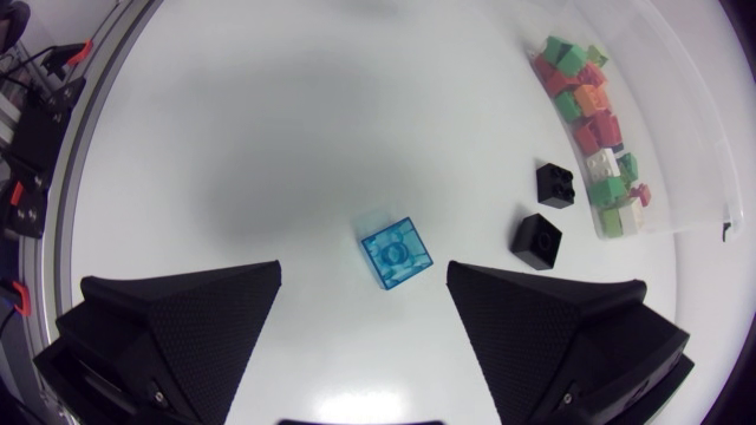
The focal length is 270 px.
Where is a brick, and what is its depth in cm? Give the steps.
Pixel: (396, 250)
Edges: (383, 228), (409, 278)
Apparent size = √((409 - 383)² + (278 - 228)²) = 56 px
Real size ≈ 3.2 cm
Depth = focal length · real size / apparent size = 270 · 3.2 / 56 = 15.4 cm
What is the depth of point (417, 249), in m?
0.151
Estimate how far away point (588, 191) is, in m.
0.211
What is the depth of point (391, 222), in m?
0.176
